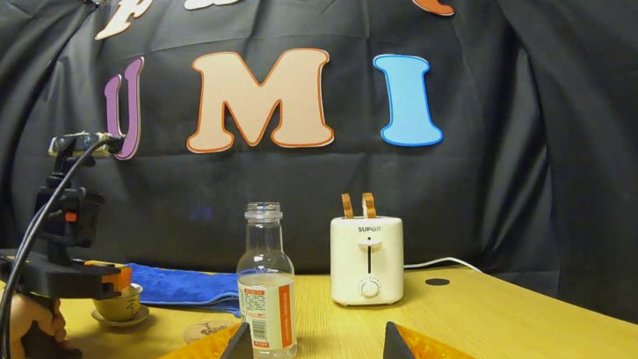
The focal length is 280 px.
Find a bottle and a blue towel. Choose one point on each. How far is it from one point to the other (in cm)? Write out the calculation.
Bottle: pixel (265, 271), depth ≈ 27.4 cm
Blue towel: pixel (184, 289), depth ≈ 44.9 cm
Gap in the image plane ≈ 21.9 cm
Depth gap = 44.9 − 27.4 = 17.5 cm
Straight-line distance = √(gap in the image plane² + depth gap²) = √(21.9² + 17.5²) = 28.0 cm
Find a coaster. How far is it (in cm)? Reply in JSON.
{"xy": [144, 311], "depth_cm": 33.6}
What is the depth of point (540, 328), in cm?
26.8
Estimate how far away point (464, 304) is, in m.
0.424
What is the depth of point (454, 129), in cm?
67.0
